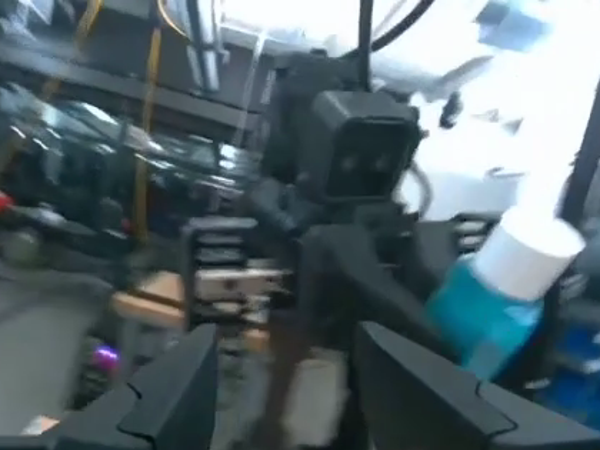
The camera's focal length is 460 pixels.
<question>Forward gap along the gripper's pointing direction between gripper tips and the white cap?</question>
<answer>4.5 cm</answer>
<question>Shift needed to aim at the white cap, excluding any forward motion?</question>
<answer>8.0 cm to the right / 0.9 cm up</answer>
